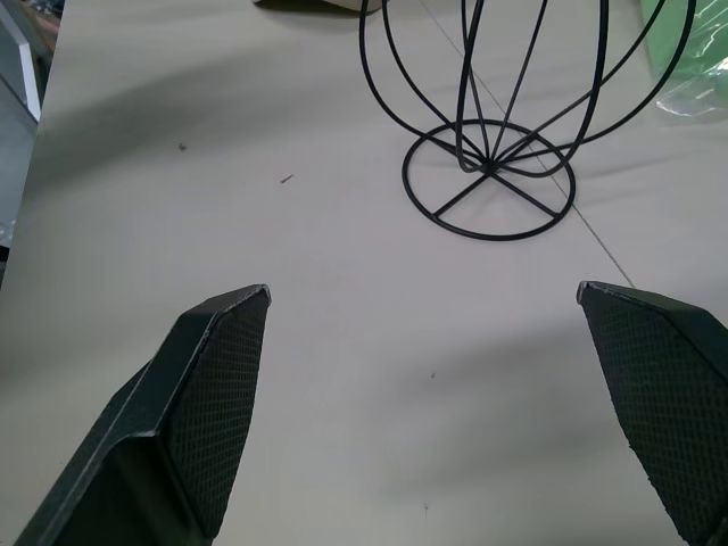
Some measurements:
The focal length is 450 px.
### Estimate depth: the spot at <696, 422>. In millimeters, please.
67 millimetres

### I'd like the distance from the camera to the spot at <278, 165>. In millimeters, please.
346 millimetres

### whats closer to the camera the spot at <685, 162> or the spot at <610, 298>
The spot at <610, 298>

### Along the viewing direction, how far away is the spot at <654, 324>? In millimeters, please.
76 millimetres

